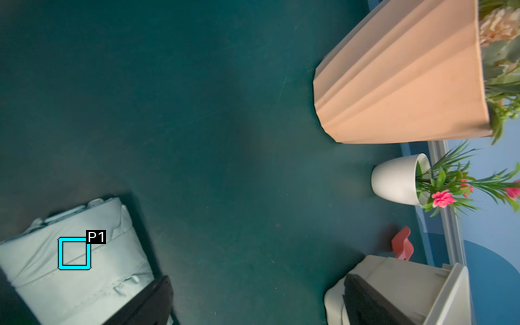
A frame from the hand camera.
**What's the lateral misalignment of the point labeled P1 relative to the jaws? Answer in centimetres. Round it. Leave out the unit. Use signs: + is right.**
-12

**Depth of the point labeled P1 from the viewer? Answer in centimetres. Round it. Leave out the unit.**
12

